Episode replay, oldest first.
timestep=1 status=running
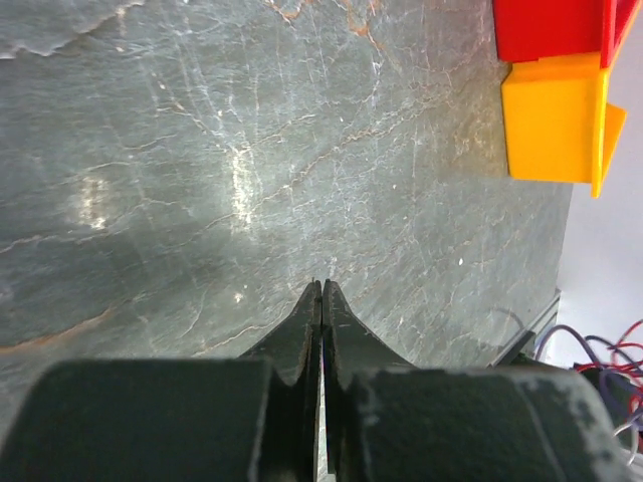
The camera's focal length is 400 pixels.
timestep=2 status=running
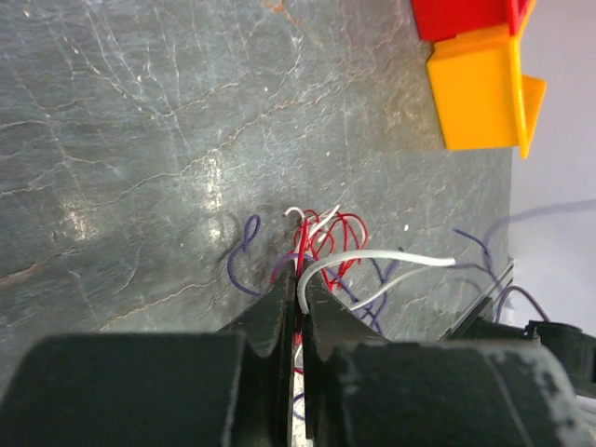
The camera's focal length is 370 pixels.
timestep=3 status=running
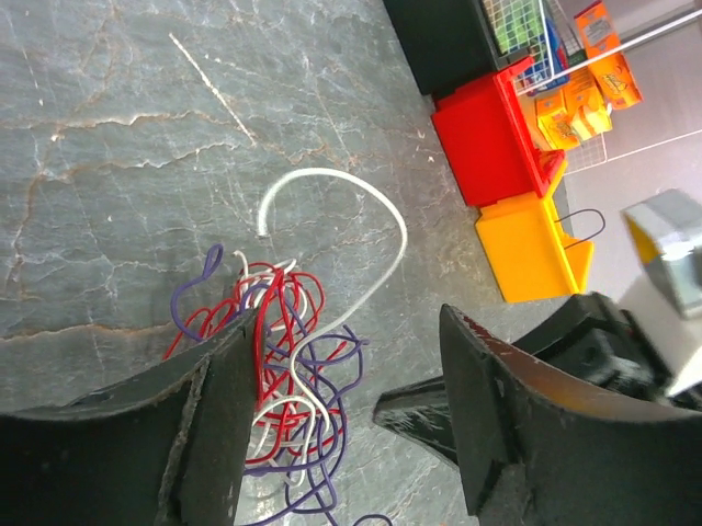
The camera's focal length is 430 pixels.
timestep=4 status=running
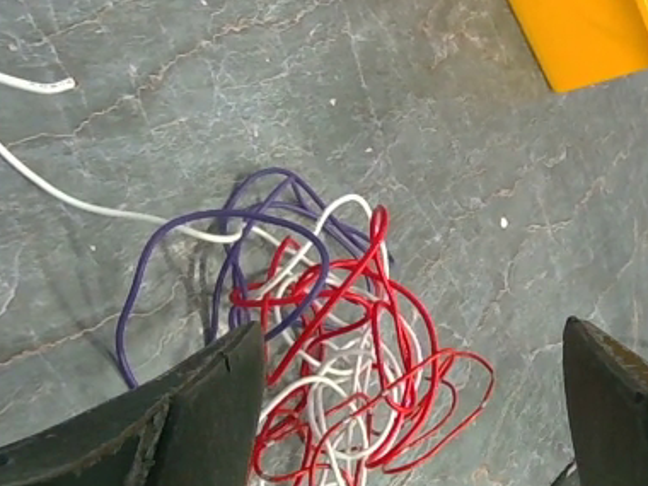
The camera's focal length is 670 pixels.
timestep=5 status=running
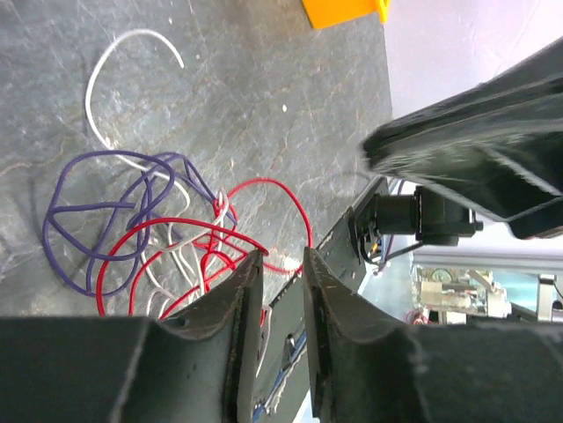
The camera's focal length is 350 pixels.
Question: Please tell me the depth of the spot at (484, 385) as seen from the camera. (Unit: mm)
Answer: 30

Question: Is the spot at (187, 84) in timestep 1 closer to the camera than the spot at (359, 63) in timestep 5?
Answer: Yep.

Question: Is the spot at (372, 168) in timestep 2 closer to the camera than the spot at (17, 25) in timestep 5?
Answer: Nope.

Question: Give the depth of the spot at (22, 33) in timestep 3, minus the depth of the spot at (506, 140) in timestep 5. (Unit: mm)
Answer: 60

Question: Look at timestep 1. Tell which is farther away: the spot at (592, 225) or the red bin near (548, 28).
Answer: spot at (592, 225)

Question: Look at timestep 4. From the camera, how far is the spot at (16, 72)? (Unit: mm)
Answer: 183

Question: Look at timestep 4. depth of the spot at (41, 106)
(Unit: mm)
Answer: 186

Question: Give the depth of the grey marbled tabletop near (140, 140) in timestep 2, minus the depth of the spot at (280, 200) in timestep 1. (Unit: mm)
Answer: -29

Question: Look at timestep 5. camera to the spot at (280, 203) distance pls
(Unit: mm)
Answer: 311

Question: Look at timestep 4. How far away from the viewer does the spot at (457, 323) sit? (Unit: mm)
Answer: 312

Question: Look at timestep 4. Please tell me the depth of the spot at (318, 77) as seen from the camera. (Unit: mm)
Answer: 264

